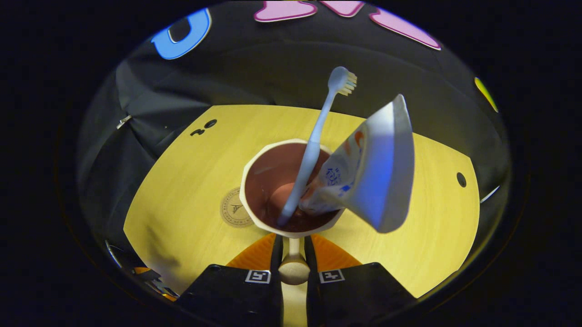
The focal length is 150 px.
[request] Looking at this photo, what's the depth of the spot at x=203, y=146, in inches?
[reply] 15.5 inches
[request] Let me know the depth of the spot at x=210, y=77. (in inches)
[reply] 13.4 inches
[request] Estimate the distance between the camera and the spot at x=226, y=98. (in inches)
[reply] 18.2 inches
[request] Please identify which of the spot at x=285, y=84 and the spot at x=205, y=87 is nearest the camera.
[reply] the spot at x=285, y=84
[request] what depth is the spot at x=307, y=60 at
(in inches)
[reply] 9.2 inches
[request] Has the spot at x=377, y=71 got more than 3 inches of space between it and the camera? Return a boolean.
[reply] true
